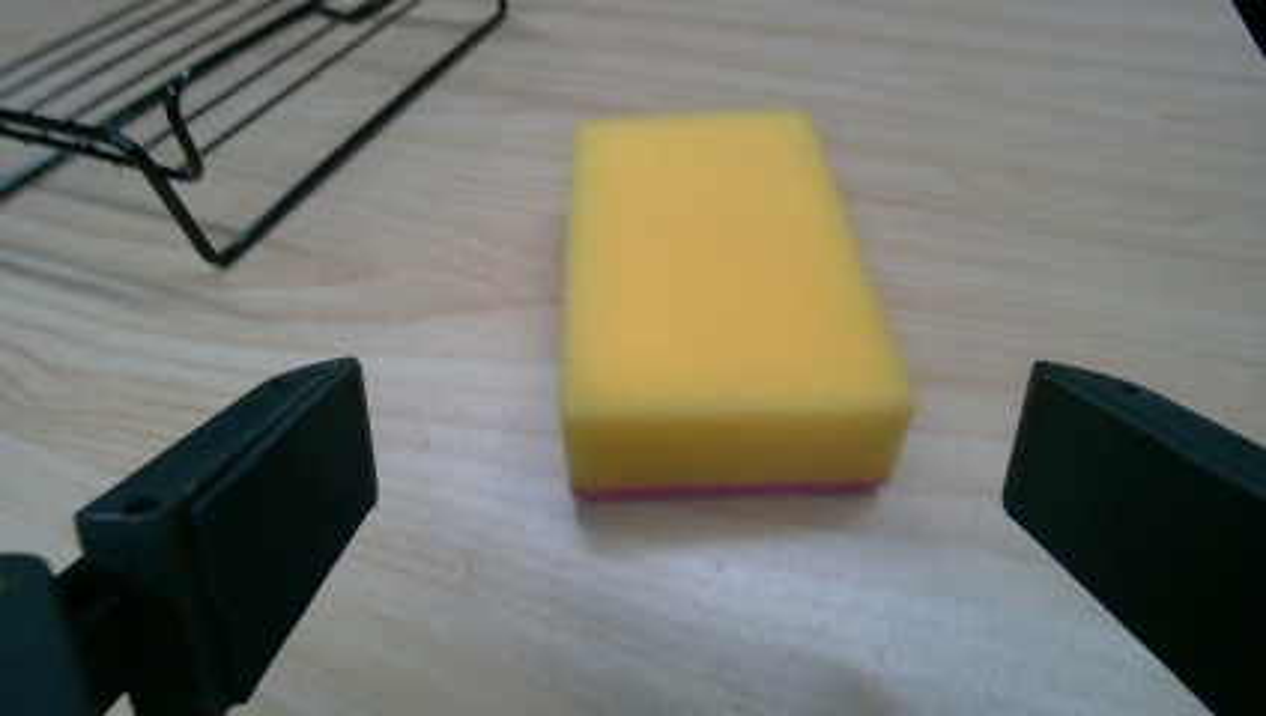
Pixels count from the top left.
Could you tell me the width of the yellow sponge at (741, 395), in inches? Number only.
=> 2.7
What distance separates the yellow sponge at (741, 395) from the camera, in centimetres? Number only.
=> 12.4
